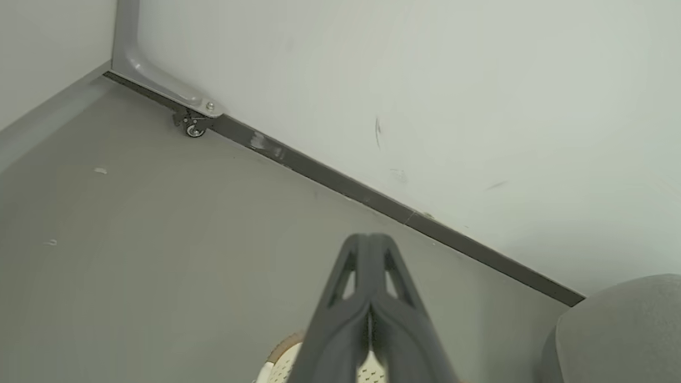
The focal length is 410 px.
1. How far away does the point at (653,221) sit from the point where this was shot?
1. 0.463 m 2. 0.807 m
2
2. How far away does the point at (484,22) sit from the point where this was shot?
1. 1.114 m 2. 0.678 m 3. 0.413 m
2
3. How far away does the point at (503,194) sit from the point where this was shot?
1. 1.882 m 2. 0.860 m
2
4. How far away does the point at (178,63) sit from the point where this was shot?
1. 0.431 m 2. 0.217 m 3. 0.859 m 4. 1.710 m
3
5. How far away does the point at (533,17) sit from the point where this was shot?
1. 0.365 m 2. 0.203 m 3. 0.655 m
3
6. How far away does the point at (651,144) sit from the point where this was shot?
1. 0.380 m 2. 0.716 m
2
